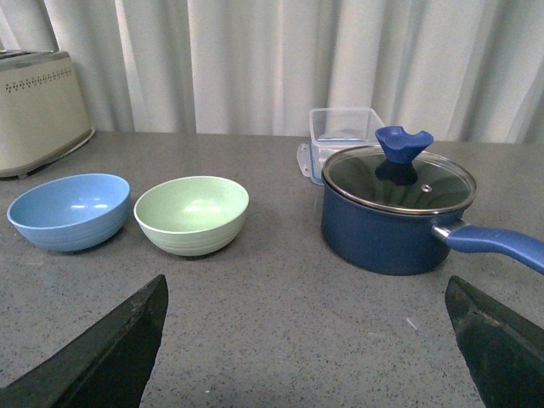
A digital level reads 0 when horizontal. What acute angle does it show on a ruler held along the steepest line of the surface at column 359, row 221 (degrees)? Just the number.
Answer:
86
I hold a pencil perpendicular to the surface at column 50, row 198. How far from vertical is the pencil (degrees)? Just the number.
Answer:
62
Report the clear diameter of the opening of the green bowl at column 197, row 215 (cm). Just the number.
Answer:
12.8
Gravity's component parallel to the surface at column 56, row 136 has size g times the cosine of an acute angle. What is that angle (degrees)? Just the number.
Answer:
1
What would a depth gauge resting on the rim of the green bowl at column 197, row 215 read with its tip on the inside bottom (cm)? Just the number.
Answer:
5.1
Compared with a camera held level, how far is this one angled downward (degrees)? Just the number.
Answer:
30
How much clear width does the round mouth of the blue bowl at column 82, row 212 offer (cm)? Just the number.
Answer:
13.0
